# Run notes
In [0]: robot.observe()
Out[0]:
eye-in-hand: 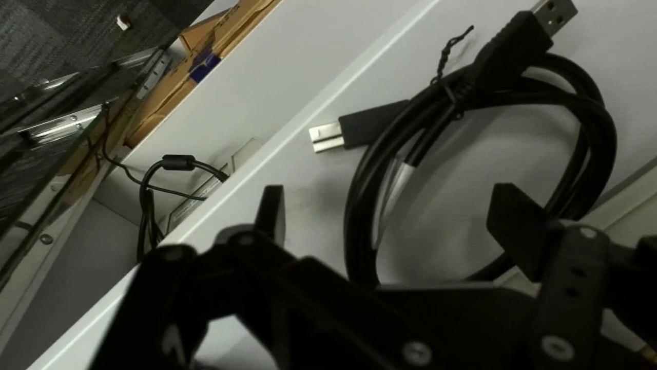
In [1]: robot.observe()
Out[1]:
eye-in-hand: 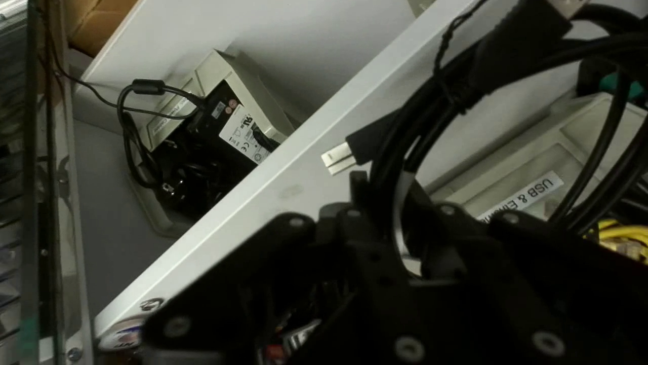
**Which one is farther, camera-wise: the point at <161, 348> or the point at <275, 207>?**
point at <275, 207>

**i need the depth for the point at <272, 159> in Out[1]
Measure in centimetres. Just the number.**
25.3

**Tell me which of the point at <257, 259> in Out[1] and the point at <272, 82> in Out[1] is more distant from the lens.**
point at <272, 82> in Out[1]

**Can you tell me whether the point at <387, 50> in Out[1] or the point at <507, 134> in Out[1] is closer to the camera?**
point at <387, 50> in Out[1]

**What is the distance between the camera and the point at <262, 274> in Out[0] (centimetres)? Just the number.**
9.7

